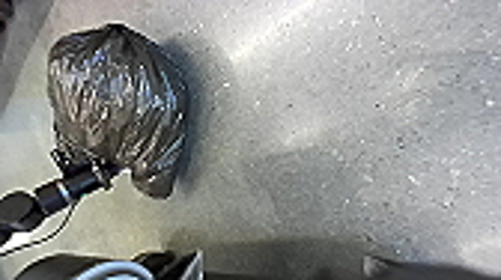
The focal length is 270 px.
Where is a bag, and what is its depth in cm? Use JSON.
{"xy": [121, 93], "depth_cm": 45.4}
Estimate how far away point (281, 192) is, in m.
0.485
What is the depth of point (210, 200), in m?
0.596
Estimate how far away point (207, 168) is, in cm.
57.8
